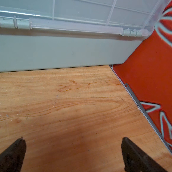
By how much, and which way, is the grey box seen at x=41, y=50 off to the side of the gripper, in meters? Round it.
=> left: 0.07 m
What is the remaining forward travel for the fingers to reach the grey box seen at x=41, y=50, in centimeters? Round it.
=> approx. 15 cm
